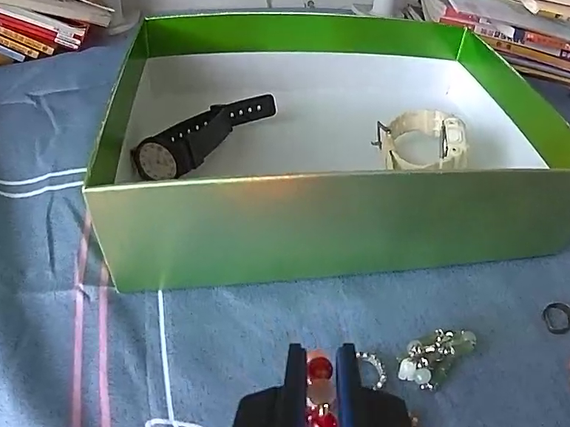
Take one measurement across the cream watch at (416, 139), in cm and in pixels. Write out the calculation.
Real span ≈ 6.0 cm
Opposite edges: (378, 141), (466, 138)
Span in the image = √((466 − 378)² + (141 − 138)²) = 88 px
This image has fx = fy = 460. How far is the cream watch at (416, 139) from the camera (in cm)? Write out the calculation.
Depth = focal length × real span ÷ span in the image = 460 × 6.0 ÷ 88 = 31.4 cm
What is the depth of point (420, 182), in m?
0.199
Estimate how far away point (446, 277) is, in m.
0.253
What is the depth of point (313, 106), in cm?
35.5
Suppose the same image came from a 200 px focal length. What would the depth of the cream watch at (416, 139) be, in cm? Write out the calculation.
Depth = focal length × real span ÷ span in the image = 200 × 6.0 ÷ 88 = 13.6 cm
